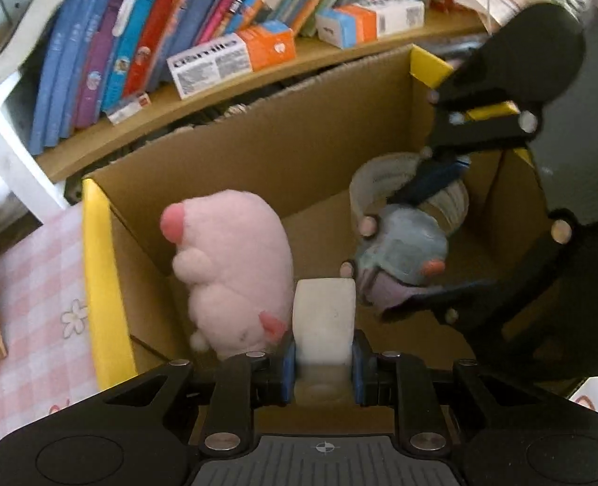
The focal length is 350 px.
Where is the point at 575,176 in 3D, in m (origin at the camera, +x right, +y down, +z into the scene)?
(0.086, -0.022, 0.083)

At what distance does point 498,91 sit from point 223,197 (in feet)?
0.517

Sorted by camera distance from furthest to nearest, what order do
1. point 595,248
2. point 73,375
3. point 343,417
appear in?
point 73,375 > point 343,417 > point 595,248

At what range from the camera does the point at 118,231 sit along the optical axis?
0.632 feet

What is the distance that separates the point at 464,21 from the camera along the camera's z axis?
0.411 metres

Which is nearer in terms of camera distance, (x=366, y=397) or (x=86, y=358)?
(x=366, y=397)

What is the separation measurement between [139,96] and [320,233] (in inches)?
11.24

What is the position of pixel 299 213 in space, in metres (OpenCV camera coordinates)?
(0.000, -0.024, 0.283)

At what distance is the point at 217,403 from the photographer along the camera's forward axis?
0.073 metres

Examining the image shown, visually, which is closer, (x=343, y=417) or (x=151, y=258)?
(x=343, y=417)

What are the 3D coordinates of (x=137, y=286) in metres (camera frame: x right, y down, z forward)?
(-0.093, 0.024, 0.185)

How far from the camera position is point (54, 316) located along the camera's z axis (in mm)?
272

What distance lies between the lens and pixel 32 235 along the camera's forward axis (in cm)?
34.3

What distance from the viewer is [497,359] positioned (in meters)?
0.111

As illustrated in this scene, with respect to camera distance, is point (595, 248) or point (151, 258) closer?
point (595, 248)

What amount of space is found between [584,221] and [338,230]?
0.196 meters

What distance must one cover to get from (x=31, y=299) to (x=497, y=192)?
0.432 metres

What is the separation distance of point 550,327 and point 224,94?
38.1cm

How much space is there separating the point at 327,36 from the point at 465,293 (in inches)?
14.98

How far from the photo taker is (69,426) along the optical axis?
0.057 metres

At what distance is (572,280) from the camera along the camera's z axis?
83 mm

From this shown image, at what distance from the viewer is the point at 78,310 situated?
27.1cm

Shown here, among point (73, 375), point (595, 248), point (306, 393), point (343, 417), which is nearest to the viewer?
point (595, 248)
